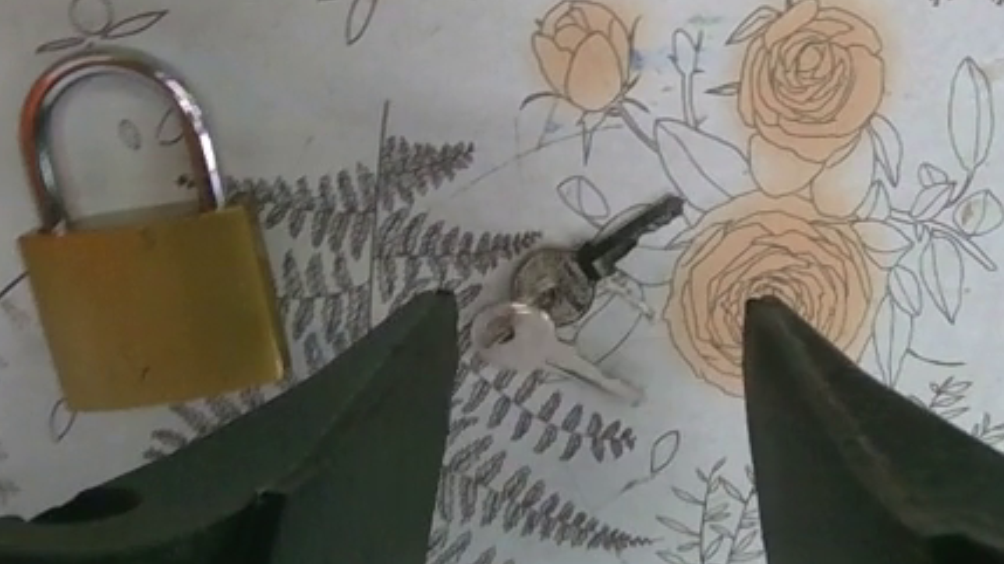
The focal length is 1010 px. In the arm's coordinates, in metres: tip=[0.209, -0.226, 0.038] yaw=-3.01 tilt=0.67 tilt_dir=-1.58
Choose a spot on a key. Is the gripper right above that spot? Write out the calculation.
Key: pixel (567, 279)
Going straight down, the gripper lands at: (584, 253)
Offset right in the picture ≈ -0.003 m
Offset up in the picture ≈ -0.006 m
Picture right, in the arm's axes = (cos(yaw), sin(yaw)) = (cos(-3.01), sin(-3.01)) = (-0.991, -0.131)
Picture up, in the arm's axes = (-sin(yaw), cos(yaw)) = (0.131, -0.991)
Move = offset right × picture right + offset up × picture up = -0.003 × (-0.991, -0.131) + (-0.006) × (0.131, -0.991) = (0.002, 0.006) m
Target = tip + move = (0.209, -0.226) + (0.002, 0.006) = (0.211, -0.220) m
Length of the move = √(0.002² + 0.006²) = 0.006 m
Lined up (within 0.02 m)? 0.006 < 0.02, so yes
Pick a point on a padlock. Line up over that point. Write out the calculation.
Padlock: pixel (146, 296)
Going straight down, the gripper lands at: (584, 253)
Offset right in the picture ≈ -0.071 m
Offset up in the picture ≈ -0.002 m
Picture right, in the arm's axes = (cos(yaw), sin(yaw)) = (cos(-3.01), sin(-3.01)) = (-0.991, -0.131)
Picture up, in the arm's axes = (-sin(yaw), cos(yaw)) = (0.131, -0.991)
Move = offset right × picture right + offset up × picture up = -0.071 × (-0.991, -0.131) + (-0.002) × (0.131, -0.991) = (0.070, 0.011) m
Target = tip + move = (0.209, -0.226) + (0.070, 0.011) = (0.279, -0.215) m
Length of the move = √(0.070² + 0.011²) = 0.071 m
Already lined up (within 0.02 m)? 0.071 ≥ 0.02, so no
